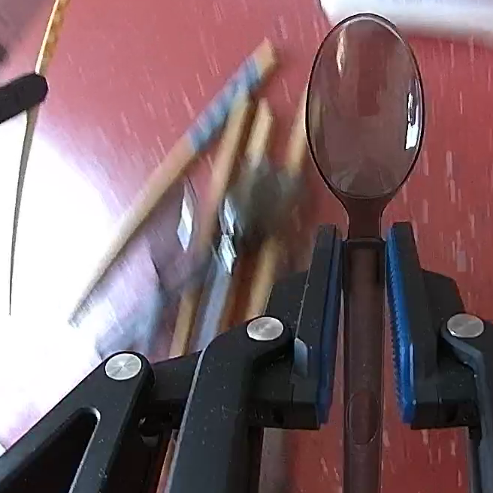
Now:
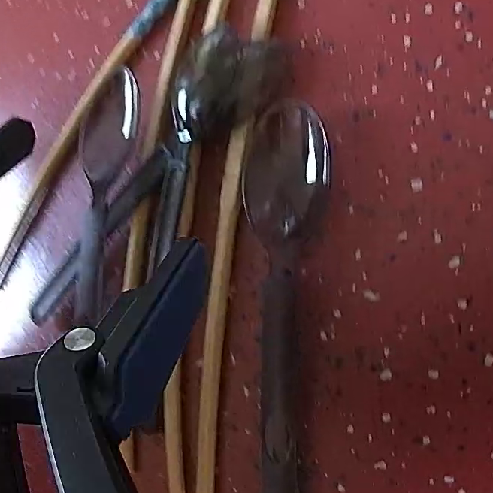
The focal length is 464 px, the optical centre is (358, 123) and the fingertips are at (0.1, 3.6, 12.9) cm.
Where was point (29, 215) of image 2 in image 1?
[99, 274]
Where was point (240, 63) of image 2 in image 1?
[274, 191]
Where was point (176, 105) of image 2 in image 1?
[224, 216]
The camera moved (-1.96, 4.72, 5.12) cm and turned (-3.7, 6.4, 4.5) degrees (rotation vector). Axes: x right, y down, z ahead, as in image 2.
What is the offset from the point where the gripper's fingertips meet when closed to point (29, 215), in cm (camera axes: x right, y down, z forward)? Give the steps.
In image 1: (99, 274)
Lens distortion: too large to triangulate
Depth by eye ≈ 18.8 cm
Right of the camera ≈ -16.7 cm
Down from the camera ≈ 4.6 cm
From the fingertips = (right, down, depth) - fingertips = (-16.7, 4.6, 18.8) - (0.1, 3.6, 12.9) = (-16.8, 1.0, 5.9) cm
Would closing now pinch that exact spot? no
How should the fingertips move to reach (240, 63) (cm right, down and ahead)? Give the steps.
In image 1: (274, 191)
Lens distortion: small
With the camera's turn undone = (274, 191) rotated by (3.7, -6.4, -4.5) degrees = (225, 171)
Parallax in y = 171 - 63 = 108 px
Pixels from centre = 171 - 123 = 48 px
Depth = (focal length · move down - pixels from centre · move ahead) / parallax = (464 · 4.72 - 48 · 5.12) / 108 = (2190.08 - 245.76) / 108 = 1944.32 / 108 = 18.0 cm
Right of the camera = (x - centre x) · depth / focal length = (240 - 358) · 18.0 / 464 = -4.6 cm
Down from the camera = (y - centre y) · depth / focal length = (63 - 123) · 18.0 / 464 = -2.3 cm
From the fingertips = (right, down, depth) - fingertips = (-4.6, -2.3, 18.0) - (0.1, 3.6, 12.9) = (-4.7, -5.9, 5.1) cm
Would closing now pinch that exact spot? no
